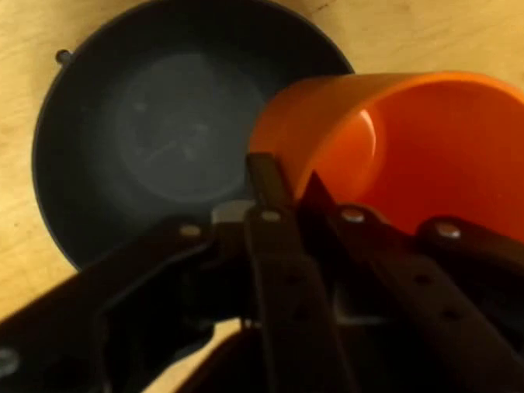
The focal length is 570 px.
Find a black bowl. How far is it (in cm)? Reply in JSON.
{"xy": [163, 88], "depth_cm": 33.7}
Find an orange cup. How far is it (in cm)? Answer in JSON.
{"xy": [421, 144], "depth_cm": 22.0}
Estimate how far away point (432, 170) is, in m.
0.216
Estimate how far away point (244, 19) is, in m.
0.286
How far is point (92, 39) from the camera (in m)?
0.275
